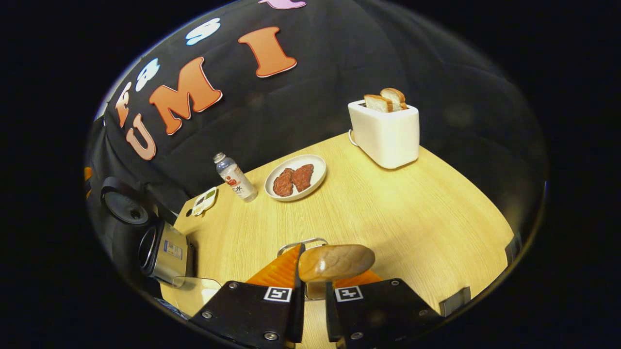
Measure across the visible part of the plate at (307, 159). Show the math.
True size ~ 20.6 cm
Edge pixels: (266, 193), (325, 163)
Size in the image = sqrt((325 - 266)**2 + (193 - 163)**2) = 66 px
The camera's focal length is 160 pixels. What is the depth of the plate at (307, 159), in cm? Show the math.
Distance from the camera = focal length * true size / size in the image = 160 * 20.6 / 66 = 49.9 cm
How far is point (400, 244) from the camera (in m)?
0.21
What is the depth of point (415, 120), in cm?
26.1
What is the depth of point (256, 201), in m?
0.47
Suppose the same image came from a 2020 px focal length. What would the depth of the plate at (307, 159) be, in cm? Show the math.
Distance from the camera = focal length * true size / size in the image = 2020 * 20.6 / 66 = 630.5 cm
